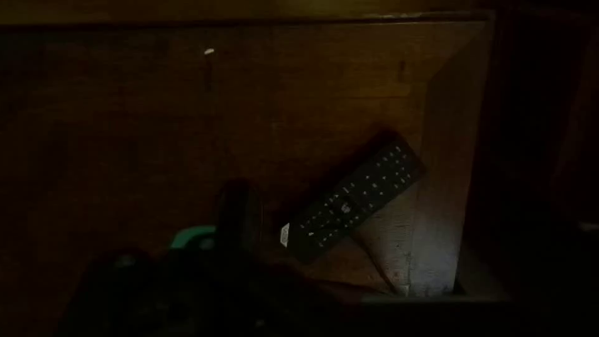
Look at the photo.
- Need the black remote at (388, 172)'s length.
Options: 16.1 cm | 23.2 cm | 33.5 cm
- 16.1 cm
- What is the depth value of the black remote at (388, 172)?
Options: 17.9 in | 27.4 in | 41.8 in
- 17.9 in
